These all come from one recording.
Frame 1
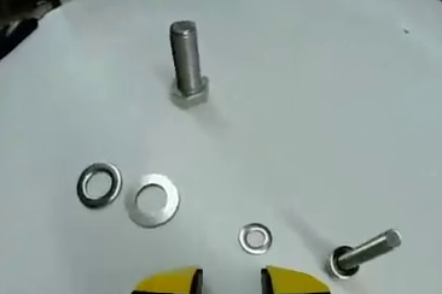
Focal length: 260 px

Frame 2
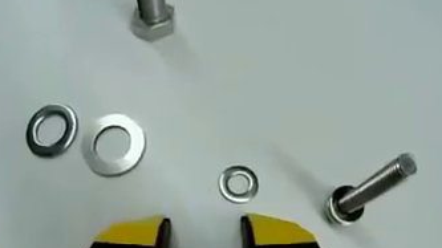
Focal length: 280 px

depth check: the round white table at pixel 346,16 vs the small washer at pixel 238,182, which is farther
Looks like the round white table.

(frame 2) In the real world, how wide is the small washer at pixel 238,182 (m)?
The small washer at pixel 238,182: about 0.020 meters.

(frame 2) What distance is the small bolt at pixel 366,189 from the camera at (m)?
Maybe 0.091 meters.

